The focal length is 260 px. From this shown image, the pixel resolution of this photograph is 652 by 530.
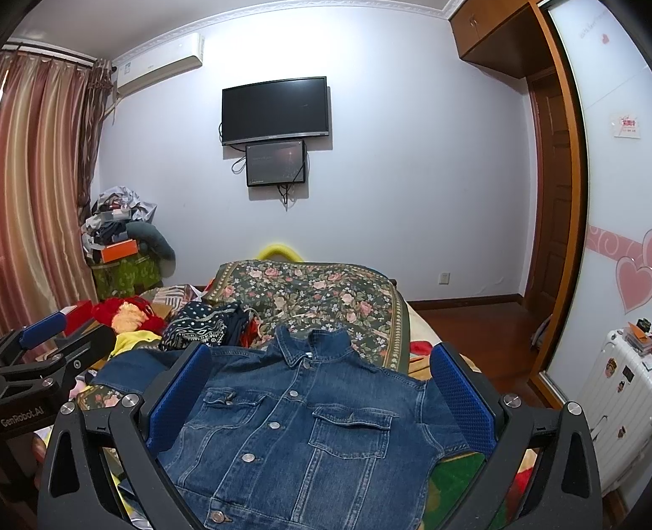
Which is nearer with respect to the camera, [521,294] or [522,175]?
[522,175]

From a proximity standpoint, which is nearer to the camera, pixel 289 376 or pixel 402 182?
pixel 289 376

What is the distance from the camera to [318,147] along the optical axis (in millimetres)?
1604

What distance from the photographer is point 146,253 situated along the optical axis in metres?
1.61

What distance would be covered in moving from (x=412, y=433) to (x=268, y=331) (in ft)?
1.67

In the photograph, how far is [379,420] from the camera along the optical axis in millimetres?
366

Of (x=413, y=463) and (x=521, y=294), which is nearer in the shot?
(x=413, y=463)

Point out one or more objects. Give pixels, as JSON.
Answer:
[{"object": "white suitcase", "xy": [621, 398]}]

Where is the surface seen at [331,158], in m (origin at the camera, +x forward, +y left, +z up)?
(1.628, -0.039, 0.706)

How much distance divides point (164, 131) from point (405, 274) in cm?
217.8

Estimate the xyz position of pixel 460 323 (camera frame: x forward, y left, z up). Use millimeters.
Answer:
(1672, -979, -416)

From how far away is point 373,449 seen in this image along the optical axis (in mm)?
293

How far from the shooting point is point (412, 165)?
1633mm

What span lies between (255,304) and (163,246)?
1.29 meters

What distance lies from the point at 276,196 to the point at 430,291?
53.13 inches

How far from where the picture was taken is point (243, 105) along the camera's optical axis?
4.748ft

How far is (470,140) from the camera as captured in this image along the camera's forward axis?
1560 millimetres

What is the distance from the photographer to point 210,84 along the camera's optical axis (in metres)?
1.45
